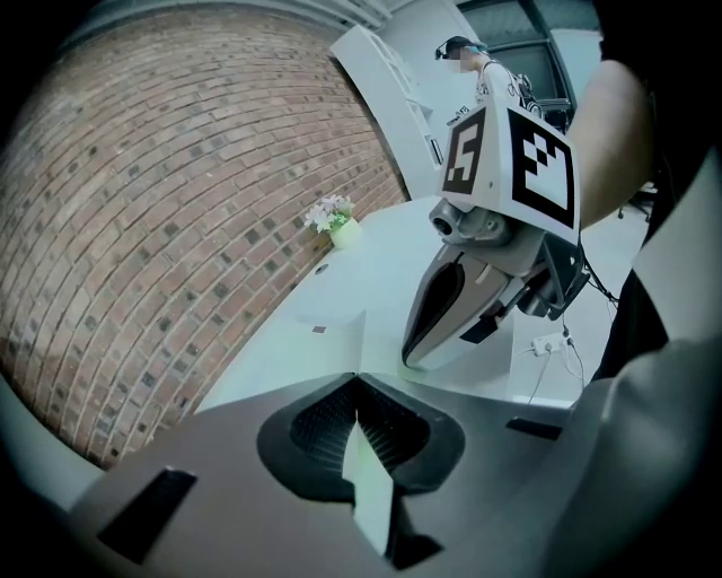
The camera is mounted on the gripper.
[request] Is the distance from the camera to the spot at pixel (219, 312) smaller than the distance from the camera to the spot at pixel (478, 367)? Answer yes or no.
[reply] no
[request] Is the distance from the camera to the spot at pixel (408, 230) smaller than the distance from the camera to the spot at pixel (424, 322)? Answer yes or no.
[reply] no
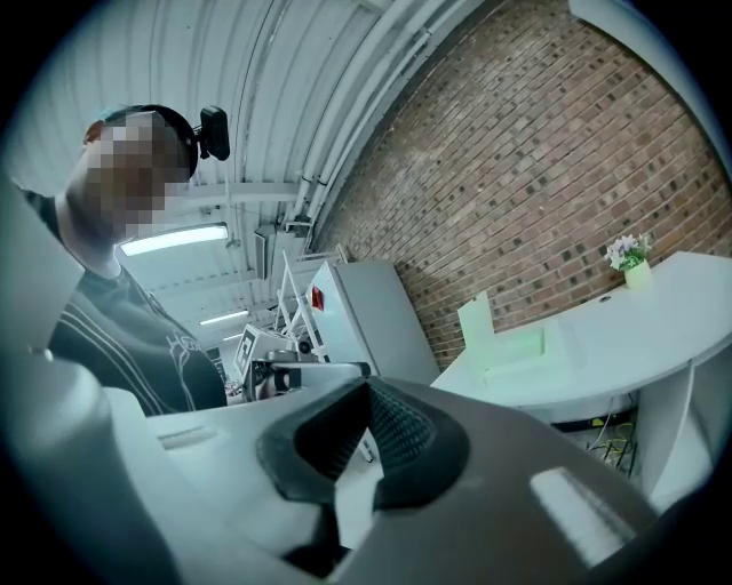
[request] Is the distance from the camera to the spot at pixel (312, 275) smaller than the distance from the camera to the spot at pixel (486, 183)? Answer yes or no.
[reply] no
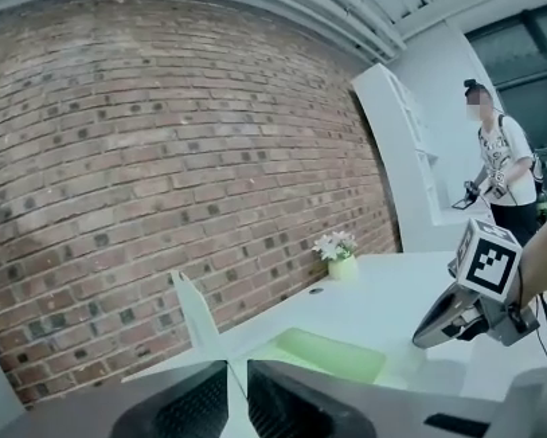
[request] Is the distance from the camera to the spot at pixel (342, 206) smaller than the distance from the camera to the spot at pixel (346, 83)? Answer yes or no.
[reply] yes
